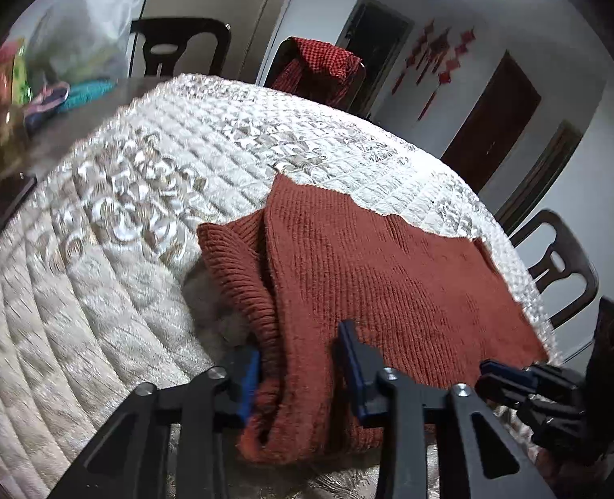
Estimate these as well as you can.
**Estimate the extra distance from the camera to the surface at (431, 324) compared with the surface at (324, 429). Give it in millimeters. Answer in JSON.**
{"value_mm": 63}

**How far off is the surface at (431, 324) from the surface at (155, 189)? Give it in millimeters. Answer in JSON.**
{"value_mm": 233}

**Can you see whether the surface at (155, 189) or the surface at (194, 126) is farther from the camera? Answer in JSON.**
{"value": "surface at (194, 126)"}

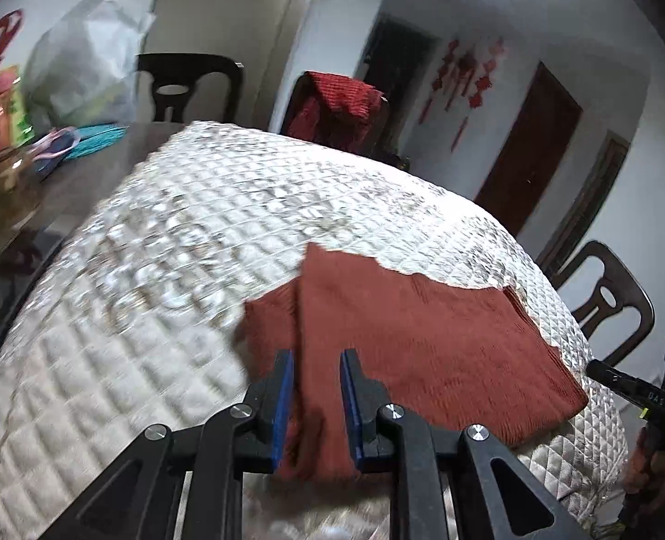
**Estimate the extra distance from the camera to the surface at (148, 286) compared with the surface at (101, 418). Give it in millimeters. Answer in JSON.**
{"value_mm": 82}

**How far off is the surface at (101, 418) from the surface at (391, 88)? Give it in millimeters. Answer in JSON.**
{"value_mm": 3912}

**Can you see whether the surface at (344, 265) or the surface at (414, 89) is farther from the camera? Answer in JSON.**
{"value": "surface at (414, 89)"}

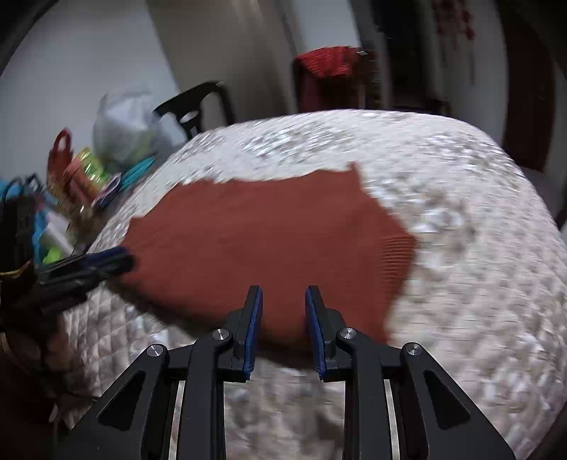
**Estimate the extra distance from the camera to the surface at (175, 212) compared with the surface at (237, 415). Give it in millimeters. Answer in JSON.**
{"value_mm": 163}

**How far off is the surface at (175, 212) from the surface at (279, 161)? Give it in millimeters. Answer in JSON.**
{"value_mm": 175}

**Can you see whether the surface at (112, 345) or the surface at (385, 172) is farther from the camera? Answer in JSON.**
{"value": "surface at (385, 172)"}

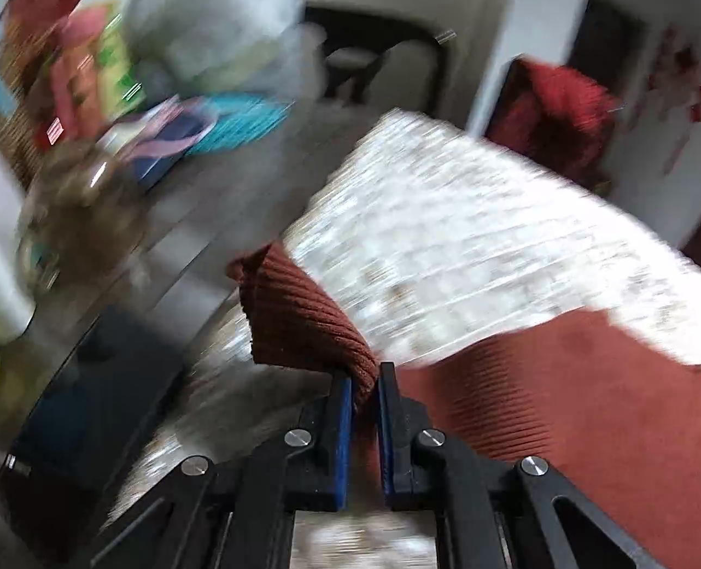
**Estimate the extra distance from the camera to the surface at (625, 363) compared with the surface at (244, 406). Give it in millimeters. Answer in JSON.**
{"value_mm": 39}

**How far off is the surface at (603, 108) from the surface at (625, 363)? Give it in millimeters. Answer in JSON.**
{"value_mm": 877}

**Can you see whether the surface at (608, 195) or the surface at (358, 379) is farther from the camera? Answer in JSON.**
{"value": "surface at (608, 195)"}

